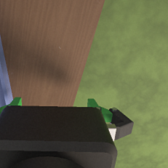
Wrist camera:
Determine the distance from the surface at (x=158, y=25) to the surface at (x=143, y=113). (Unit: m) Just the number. 0.109
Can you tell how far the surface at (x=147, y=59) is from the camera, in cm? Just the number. 20.2
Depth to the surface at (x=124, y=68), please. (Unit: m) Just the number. 0.202
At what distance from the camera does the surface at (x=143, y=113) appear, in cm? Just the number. 23.6
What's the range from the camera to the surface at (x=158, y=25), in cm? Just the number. 18.7
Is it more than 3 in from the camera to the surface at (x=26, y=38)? yep
